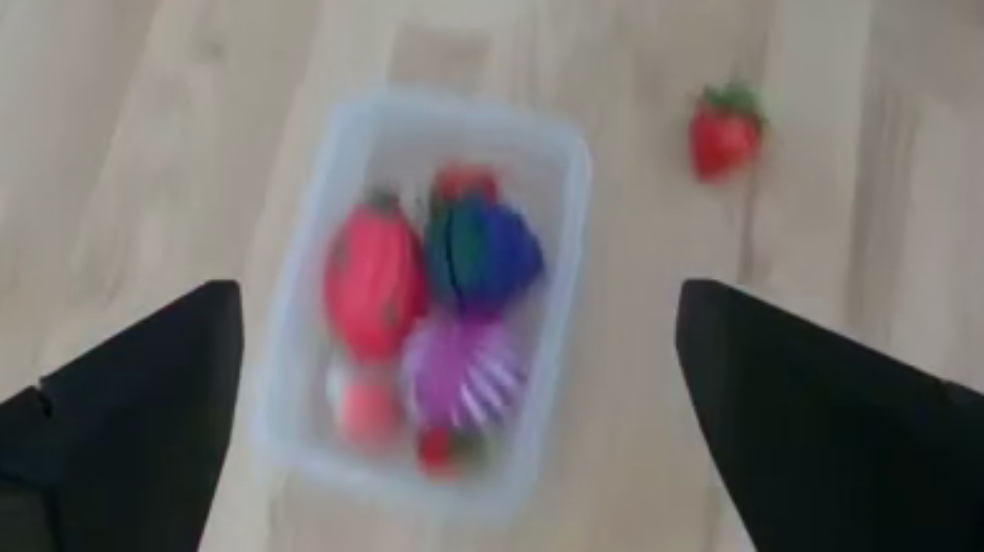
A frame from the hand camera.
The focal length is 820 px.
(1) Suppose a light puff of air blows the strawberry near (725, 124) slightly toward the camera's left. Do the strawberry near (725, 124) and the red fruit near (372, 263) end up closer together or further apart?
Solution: closer together
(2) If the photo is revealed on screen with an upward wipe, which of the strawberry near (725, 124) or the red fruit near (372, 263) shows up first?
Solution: the red fruit
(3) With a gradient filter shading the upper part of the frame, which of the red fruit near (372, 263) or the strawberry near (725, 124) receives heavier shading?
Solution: the strawberry
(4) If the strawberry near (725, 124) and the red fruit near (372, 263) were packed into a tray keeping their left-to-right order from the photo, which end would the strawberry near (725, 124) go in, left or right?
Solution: right
